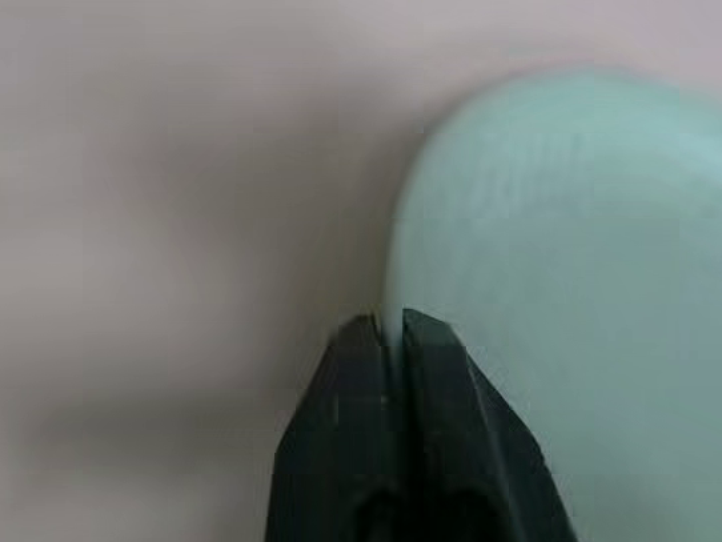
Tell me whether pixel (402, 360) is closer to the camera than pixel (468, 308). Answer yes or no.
Yes
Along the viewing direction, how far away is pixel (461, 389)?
~3 inches
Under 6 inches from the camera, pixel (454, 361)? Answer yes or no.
Yes
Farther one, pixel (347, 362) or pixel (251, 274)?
Pixel (251, 274)
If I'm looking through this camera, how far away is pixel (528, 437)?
~3 inches
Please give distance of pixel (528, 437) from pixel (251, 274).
~2 inches
